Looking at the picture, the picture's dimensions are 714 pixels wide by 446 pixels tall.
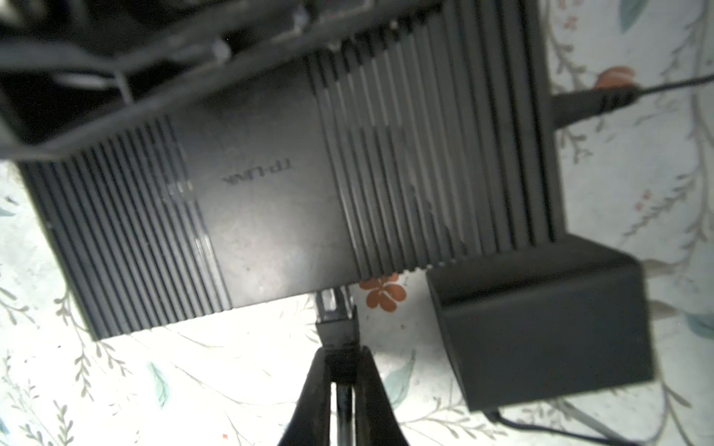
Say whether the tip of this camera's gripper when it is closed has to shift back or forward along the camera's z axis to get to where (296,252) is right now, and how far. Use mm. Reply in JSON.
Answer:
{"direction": "back", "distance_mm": 29}

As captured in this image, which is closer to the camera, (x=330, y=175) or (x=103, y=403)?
(x=330, y=175)

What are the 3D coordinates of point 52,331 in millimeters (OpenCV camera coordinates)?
(-138, 51, 119)

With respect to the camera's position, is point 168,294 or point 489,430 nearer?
point 168,294

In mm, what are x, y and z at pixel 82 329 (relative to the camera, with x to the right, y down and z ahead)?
(-122, 49, 116)

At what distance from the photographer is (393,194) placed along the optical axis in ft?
0.199

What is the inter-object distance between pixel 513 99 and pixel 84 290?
0.408ft

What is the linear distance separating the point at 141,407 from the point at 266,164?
0.139 meters

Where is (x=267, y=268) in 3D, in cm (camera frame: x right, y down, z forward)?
(-2.1, 1.3, 6.7)

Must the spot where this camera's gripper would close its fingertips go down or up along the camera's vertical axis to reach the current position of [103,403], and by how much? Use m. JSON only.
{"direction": "down", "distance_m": 0.036}

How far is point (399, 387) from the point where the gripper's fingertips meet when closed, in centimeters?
2.9

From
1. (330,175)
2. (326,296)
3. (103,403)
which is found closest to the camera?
(330,175)

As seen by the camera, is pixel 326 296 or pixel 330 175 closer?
pixel 330 175

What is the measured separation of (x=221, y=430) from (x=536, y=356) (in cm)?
13.4

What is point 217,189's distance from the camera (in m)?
0.065

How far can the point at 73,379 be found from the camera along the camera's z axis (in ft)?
0.403

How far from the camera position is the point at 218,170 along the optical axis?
2.54 inches

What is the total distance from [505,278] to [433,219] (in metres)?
0.029

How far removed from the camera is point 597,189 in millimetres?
81

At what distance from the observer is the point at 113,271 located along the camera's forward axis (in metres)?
0.072

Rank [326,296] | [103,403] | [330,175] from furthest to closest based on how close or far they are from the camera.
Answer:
1. [103,403]
2. [326,296]
3. [330,175]

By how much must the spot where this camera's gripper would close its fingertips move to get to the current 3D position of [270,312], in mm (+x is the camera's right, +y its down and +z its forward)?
(-29, -14, 9)

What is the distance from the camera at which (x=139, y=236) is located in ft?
0.227

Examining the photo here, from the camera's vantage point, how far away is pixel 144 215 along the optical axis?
0.068 meters

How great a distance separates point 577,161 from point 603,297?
4.1cm

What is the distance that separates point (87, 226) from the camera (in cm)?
7.0

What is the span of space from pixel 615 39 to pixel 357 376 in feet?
0.405
